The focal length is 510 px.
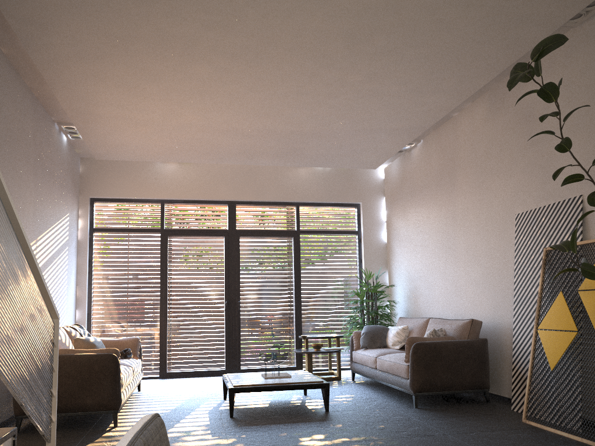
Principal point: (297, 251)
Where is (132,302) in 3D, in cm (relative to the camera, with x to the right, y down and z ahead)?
(-266, 82, 832)

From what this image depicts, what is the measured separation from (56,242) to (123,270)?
1632 millimetres

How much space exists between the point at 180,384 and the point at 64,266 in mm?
2358

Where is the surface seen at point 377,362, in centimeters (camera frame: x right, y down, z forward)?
(101, 140, 645)

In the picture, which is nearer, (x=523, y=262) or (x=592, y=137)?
(x=592, y=137)

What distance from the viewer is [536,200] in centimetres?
516

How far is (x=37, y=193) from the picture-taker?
235 inches

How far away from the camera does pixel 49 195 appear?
6.47 metres

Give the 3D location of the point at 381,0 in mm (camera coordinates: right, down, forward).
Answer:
(649, -1936, 3975)

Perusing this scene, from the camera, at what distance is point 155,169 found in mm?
8449

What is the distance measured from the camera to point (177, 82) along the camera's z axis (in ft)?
17.4

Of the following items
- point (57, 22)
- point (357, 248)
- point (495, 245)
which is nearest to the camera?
point (57, 22)

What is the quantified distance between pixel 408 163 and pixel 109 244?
499 centimetres

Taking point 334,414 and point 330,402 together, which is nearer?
point 334,414

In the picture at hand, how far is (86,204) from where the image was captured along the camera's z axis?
8.18m

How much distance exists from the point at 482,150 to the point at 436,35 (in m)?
2.01

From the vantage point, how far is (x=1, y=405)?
15.9ft

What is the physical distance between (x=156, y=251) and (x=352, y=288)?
3.42m

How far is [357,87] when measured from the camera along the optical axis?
553cm

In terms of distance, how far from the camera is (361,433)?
4.38 meters

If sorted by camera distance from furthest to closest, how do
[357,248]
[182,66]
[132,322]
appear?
[357,248] → [132,322] → [182,66]

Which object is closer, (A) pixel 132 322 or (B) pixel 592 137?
(B) pixel 592 137

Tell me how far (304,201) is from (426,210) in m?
2.23
